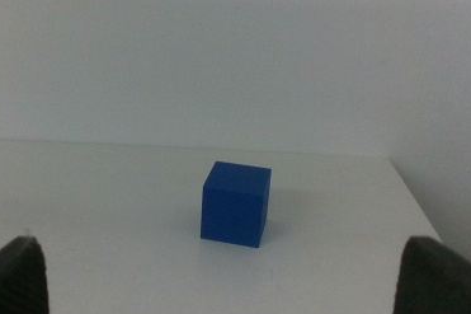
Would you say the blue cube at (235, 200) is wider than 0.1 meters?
No

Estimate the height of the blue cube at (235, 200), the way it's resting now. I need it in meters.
0.053

